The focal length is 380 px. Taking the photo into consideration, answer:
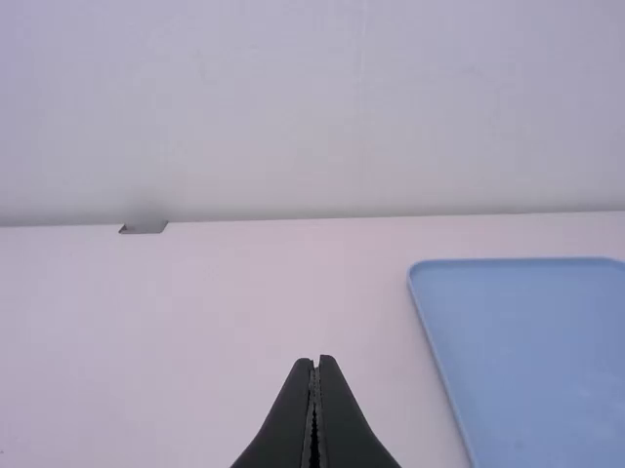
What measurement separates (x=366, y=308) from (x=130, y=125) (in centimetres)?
40.5

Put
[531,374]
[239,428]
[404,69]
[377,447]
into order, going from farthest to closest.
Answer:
[404,69], [531,374], [239,428], [377,447]

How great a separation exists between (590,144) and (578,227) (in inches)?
5.11

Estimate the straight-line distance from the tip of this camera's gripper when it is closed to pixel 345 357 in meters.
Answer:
0.266

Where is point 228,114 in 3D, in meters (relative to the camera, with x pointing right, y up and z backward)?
(-0.118, 0.170, -0.525)

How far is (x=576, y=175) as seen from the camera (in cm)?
58.8

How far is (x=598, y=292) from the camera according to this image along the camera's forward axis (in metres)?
0.419

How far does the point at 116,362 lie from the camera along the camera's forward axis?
1.138 feet

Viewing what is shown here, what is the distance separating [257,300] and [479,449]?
0.247m

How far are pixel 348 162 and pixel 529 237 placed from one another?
273 mm

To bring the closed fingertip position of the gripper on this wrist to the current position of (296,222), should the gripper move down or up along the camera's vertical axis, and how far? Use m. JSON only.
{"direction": "up", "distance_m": 0.058}

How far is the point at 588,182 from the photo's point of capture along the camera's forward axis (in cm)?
59.6

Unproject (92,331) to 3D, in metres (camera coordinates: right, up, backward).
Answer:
(-0.222, -0.094, -0.380)

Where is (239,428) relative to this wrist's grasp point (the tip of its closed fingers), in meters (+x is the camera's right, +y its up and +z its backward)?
(-0.057, -0.110, -0.196)

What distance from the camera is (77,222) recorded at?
596 mm

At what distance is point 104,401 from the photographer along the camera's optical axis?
312mm

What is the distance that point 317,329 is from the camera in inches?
14.98

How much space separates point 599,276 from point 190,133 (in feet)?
1.804

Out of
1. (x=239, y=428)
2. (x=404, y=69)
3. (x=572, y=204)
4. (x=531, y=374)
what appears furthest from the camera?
(x=572, y=204)

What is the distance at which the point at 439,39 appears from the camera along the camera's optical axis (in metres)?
0.487

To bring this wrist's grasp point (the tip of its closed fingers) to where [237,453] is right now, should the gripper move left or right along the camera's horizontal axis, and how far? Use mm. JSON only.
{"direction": "left", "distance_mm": 55}

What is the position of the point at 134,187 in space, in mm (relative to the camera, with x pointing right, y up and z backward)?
(-269, 76, -572)

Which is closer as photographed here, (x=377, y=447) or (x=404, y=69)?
(x=377, y=447)

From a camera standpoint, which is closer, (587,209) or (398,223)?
(398,223)

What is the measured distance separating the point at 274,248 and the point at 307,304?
123 mm

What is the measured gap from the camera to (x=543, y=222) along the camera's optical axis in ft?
1.842

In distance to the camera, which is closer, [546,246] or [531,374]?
[531,374]
